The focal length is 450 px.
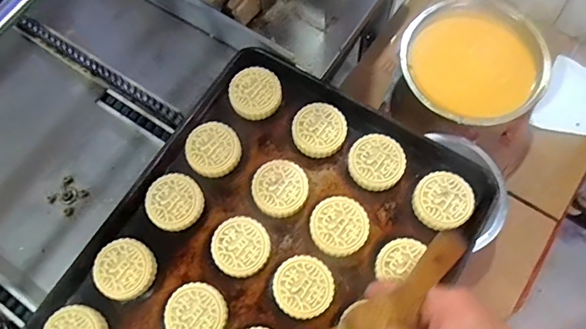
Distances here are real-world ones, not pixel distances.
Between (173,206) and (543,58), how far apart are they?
0.615m

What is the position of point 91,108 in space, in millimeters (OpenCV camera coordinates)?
(-310, -86, 694)

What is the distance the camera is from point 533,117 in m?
0.775

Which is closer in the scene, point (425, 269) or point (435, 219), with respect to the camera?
point (425, 269)

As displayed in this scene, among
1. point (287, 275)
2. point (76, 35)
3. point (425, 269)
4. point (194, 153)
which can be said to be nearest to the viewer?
point (425, 269)

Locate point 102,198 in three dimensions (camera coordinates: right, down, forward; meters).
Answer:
(-0.270, 0.048, 0.637)

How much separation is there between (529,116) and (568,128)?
64 millimetres

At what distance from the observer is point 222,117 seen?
63.2cm

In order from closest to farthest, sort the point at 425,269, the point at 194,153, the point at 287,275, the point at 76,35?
the point at 425,269 < the point at 287,275 < the point at 194,153 < the point at 76,35

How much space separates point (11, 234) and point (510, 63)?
0.790 metres

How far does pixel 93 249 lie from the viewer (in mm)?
570

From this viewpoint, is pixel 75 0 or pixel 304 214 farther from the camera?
pixel 75 0

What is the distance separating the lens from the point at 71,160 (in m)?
0.660

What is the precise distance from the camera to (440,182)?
0.565 meters

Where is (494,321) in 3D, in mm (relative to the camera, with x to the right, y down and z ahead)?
(175, 137, 392)

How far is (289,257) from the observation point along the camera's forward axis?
0.559 m

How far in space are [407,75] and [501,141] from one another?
20.6 centimetres

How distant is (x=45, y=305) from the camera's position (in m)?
0.540

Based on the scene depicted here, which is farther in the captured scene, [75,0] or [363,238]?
[75,0]

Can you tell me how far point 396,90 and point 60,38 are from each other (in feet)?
1.826

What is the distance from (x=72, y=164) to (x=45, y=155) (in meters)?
0.052

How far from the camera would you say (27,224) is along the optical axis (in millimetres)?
621

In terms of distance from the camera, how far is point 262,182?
578 mm
